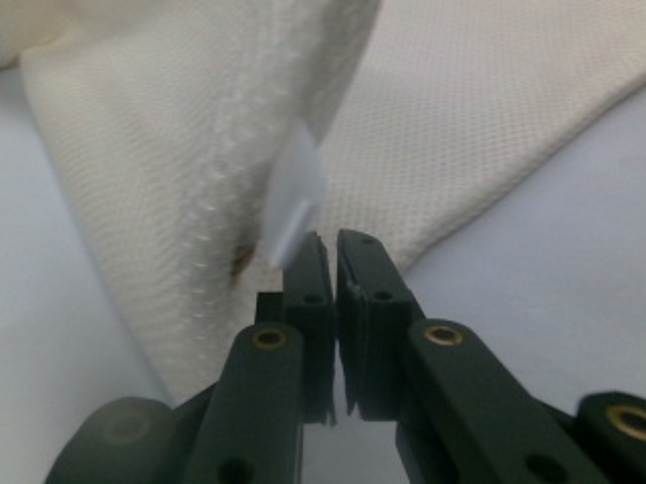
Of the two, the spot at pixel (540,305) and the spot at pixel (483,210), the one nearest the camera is the spot at pixel (540,305).
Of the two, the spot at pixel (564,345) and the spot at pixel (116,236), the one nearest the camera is the spot at pixel (564,345).
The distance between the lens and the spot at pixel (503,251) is 17.1 centimeters.
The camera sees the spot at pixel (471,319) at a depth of 15.4 centimeters.
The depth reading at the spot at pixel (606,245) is 16.8 centimeters.
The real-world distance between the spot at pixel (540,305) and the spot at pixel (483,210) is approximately 4.6 centimeters.
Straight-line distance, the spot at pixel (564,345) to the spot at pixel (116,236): 17.6 centimeters.
